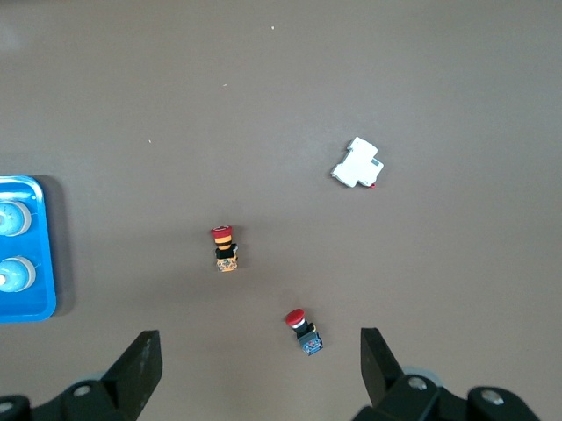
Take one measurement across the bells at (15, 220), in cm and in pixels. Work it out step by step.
Physical size ≈ 5.9 cm
Edge pixels: (15, 202), (15, 235)
Size in pixels = 235 − 202 = 33 px
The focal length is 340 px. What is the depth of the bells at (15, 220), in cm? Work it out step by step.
Depth = focal length × physical size / size in pixels = 340 × 5.9 / 33 = 60.8 cm
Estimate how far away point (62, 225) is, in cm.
62.3
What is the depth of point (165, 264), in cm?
62.8
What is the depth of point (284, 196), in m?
0.613
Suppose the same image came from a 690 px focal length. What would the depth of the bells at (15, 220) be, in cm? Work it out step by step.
Depth = focal length × physical size / size in pixels = 690 × 5.9 / 33 = 123.4 cm
